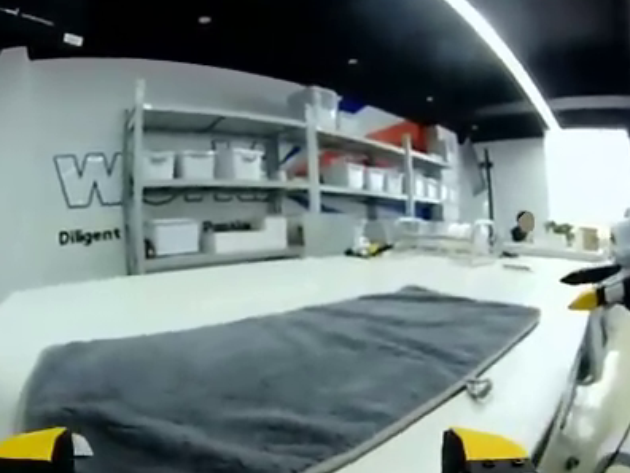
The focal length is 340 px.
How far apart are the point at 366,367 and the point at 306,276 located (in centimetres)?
66.7

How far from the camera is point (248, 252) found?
271.6cm

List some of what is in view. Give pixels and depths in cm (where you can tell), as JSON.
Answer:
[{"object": "small loop tag", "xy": [476, 386], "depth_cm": 26.8}, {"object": "grey towel", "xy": [264, 384], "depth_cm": 28.2}, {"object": "shelving rack", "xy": [266, 187]}]

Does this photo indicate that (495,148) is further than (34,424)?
Yes

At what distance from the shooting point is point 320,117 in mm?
3149

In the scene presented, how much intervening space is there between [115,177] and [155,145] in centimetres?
45.8

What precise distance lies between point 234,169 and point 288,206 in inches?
42.82

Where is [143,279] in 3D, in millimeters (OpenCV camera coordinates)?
(-544, 128, 976)

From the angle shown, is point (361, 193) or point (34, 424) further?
point (361, 193)

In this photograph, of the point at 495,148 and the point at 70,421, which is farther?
the point at 495,148

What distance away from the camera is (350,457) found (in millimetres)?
180

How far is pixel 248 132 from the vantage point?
3145mm

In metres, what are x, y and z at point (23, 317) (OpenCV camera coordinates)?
(-0.583, 0.144, 0.478)

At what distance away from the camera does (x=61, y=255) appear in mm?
2111

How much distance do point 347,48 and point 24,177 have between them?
10.497 ft

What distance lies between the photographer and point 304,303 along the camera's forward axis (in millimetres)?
626

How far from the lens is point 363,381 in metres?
0.292

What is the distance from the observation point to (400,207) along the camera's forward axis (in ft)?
15.965
